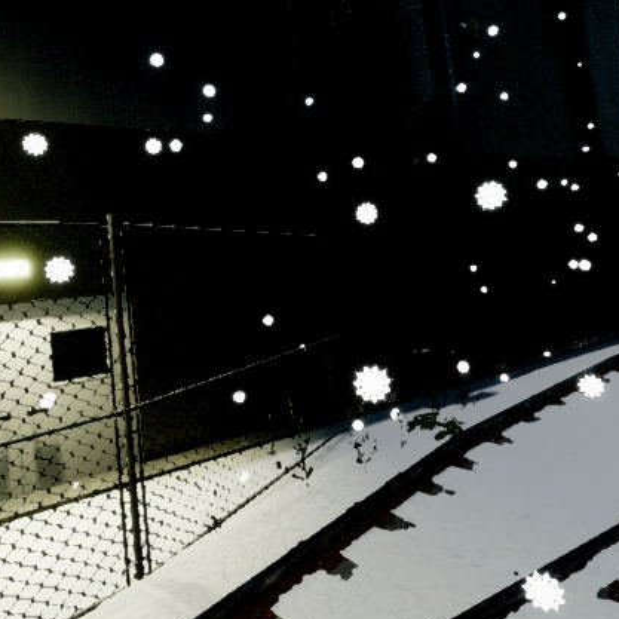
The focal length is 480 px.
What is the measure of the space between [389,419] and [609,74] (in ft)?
46.0

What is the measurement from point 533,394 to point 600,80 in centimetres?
1090

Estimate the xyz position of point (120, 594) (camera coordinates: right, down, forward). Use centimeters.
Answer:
(-148, 218, 403)

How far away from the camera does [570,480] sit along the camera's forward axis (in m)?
4.80

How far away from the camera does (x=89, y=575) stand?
462 centimetres

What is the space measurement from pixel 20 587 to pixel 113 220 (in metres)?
3.37

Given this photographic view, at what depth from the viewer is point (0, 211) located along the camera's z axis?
6.16m

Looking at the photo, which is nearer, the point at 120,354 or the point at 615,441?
the point at 120,354

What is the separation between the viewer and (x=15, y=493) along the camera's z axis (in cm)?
646

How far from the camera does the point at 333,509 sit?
4.70 meters

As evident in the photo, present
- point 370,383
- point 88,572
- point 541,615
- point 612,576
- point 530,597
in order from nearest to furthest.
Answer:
point 370,383
point 530,597
point 541,615
point 612,576
point 88,572

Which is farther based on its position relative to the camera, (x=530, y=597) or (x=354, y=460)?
(x=354, y=460)

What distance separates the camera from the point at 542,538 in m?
3.95

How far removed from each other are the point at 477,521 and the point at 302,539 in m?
1.48

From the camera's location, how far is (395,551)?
13.2ft

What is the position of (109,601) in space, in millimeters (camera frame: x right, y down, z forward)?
(-1538, 2196, 3958)

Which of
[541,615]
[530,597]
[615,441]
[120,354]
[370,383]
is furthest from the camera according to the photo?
[615,441]

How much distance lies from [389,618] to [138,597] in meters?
1.92

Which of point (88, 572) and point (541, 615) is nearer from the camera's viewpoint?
point (541, 615)

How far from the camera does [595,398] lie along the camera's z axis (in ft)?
24.1

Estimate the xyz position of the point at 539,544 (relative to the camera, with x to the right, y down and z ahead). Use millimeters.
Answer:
(1735, 1728, 3875)

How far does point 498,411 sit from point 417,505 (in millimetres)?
2967

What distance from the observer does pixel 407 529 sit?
431 centimetres
